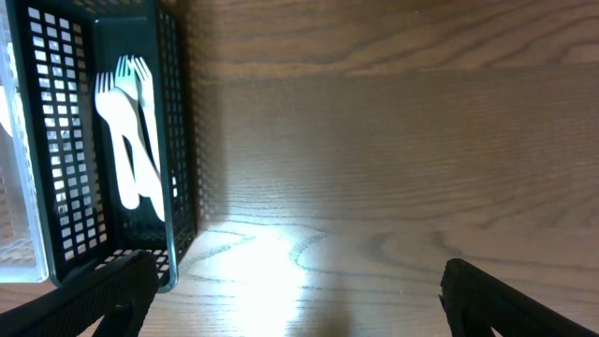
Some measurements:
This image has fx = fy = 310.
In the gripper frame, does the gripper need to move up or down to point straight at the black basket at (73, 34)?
up

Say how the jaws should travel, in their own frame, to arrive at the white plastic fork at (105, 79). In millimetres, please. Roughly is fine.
215 to the left, 21 up and 272 forward

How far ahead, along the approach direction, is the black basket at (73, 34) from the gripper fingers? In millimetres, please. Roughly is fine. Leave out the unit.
266

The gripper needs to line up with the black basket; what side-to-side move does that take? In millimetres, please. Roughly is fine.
232 to the left

